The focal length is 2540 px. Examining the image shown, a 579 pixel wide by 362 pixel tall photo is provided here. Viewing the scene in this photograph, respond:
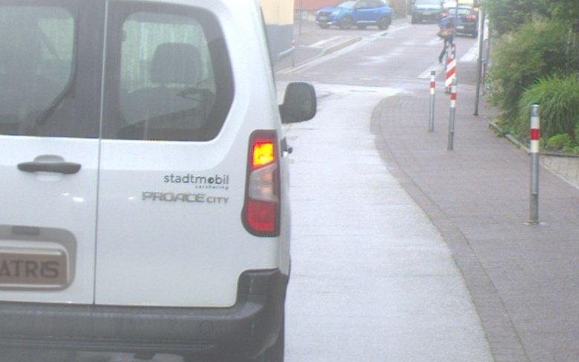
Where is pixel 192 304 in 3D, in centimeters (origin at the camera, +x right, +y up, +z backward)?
(-37, -46, -960)

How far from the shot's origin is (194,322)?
9600 mm

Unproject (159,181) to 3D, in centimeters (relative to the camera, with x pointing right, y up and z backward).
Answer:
(-49, 0, -954)

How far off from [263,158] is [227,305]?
568 millimetres

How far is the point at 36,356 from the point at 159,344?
481mm

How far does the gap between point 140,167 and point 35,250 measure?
1.64 ft

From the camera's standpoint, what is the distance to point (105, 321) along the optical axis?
955cm

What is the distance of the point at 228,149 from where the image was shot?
9618mm

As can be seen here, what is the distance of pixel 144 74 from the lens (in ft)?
31.6

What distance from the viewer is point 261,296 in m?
9.60

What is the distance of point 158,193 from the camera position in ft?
31.3

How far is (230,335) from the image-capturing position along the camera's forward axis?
31.1ft

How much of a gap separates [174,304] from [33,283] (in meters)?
0.54

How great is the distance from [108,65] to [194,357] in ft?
3.73

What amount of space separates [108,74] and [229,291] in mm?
931

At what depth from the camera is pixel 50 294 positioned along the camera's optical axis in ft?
31.5

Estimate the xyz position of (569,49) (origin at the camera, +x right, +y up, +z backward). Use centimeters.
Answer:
(435, 203, -3952)

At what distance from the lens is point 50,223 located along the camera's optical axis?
31.3ft
